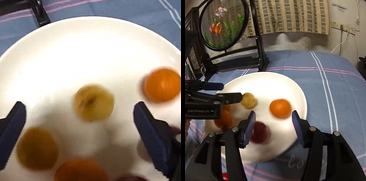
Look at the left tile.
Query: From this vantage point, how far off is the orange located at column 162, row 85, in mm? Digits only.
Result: 173
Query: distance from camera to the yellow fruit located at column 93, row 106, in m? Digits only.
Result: 0.16
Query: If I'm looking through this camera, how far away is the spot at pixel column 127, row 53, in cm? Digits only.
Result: 21
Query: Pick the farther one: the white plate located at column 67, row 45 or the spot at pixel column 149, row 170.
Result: white plate located at column 67, row 45
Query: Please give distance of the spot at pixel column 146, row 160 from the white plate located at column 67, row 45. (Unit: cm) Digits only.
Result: 16
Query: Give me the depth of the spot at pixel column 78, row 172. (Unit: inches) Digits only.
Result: 5
